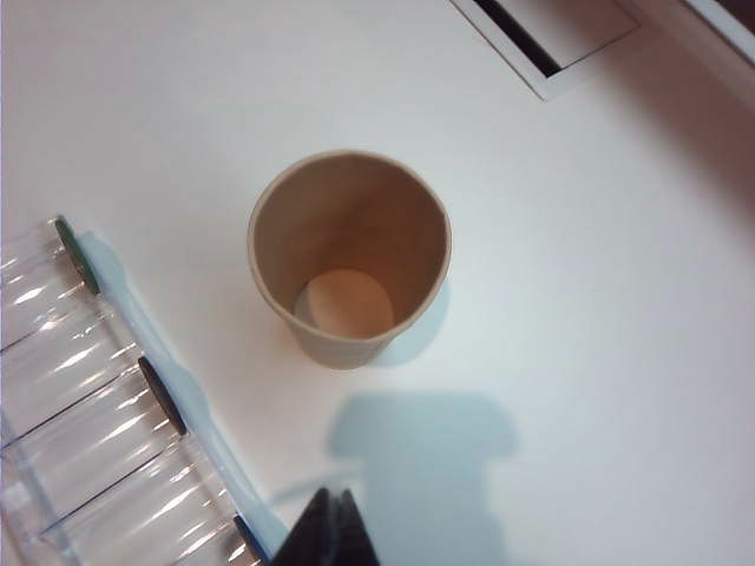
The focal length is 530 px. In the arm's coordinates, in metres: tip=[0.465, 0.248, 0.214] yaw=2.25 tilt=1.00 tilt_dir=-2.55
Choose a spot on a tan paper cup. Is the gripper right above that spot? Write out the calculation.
Tan paper cup: pixel (350, 256)
Spot straight below the gripper: (315, 518)
Error right in the image ~ 0.007 m
Error up in the image ~ 0.120 m
Image right, in the arm's axes = (cos(yaw), sin(yaw)) = (cos(2.25), sin(2.25)) = (-0.628, 0.778)
Image up, in the arm's axes = (-sin(yaw), cos(yaw)) = (-0.778, -0.628)
Move = error right * image right + error up * image up = 0.007 * (-0.628, 0.778) + 0.120 * (-0.778, -0.628) = (-0.098, -0.070) m
Target = tip + move = (0.465, 0.248) + (-0.098, -0.070) = (0.367, 0.178) m
Length of the move = sqrt((-0.098)**2 + (-0.070)**2) = 0.120 m
Lined up (within 0.02 m)? 0.120 >= 0.02, so no
